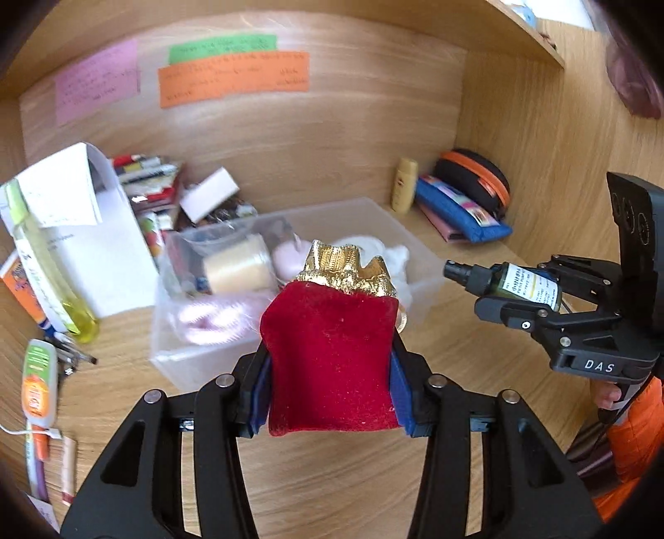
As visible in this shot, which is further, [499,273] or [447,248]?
[447,248]

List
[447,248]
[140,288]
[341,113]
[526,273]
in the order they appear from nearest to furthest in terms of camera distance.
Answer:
1. [526,273]
2. [140,288]
3. [341,113]
4. [447,248]

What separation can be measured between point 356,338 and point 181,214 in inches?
10.94

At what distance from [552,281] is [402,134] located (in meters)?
0.36

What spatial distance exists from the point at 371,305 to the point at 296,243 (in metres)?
0.20

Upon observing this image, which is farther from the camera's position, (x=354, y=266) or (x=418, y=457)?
(x=418, y=457)

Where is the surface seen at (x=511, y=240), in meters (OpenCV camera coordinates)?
(0.328, -0.053, 0.386)

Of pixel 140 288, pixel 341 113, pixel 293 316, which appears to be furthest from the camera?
pixel 341 113

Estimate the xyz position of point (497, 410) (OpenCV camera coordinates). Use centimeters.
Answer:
(5.3, 4.6, 6.1)

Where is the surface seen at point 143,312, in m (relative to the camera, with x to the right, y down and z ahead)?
(-0.234, 0.054, 0.249)

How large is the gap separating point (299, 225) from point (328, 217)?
0.04 meters

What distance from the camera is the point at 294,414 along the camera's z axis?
8.6 centimetres

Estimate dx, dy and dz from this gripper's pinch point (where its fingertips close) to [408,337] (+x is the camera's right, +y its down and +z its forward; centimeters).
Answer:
(7.8, 3.6, 12.0)

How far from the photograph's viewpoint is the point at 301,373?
9.3 cm

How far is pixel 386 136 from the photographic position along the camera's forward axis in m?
0.39

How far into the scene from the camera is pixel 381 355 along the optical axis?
0.10m

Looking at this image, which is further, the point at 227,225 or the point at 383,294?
the point at 227,225

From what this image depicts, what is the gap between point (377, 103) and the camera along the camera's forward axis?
349 millimetres

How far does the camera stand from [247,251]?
240 mm

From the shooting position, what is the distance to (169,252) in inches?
8.78

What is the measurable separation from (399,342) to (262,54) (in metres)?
0.36

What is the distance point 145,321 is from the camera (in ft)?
0.79

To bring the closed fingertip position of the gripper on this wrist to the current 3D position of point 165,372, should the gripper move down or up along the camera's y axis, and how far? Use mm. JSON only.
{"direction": "down", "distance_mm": 38}

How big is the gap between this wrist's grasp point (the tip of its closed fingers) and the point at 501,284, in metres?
0.12

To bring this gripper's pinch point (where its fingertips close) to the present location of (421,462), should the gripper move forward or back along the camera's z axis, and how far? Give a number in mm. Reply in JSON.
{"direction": "forward", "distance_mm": 22}

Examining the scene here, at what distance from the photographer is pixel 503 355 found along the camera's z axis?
0.23m

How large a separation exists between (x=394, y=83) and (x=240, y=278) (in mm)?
382
